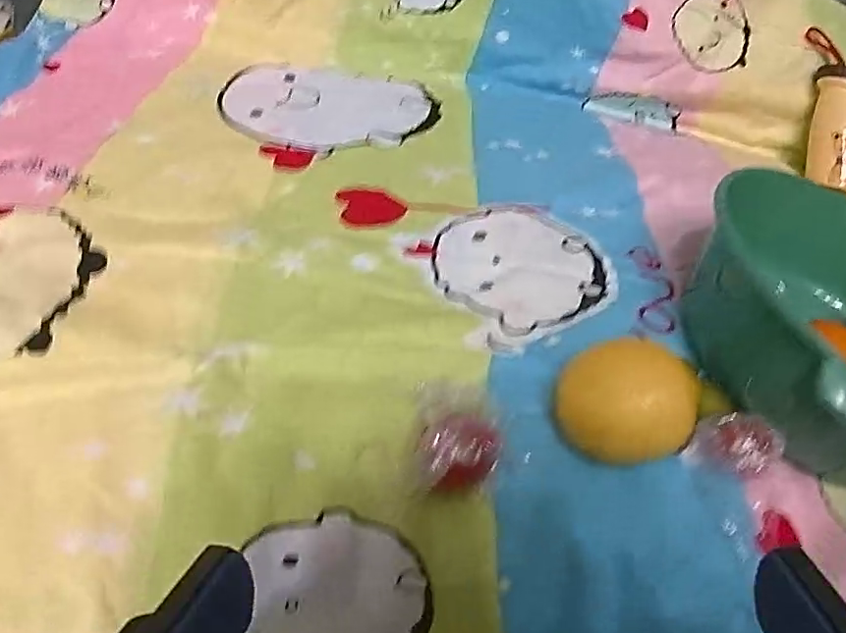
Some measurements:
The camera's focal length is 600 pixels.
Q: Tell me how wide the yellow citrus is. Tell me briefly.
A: Roughly 60 millimetres.
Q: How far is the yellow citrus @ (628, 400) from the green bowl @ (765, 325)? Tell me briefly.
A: roughly 77 millimetres
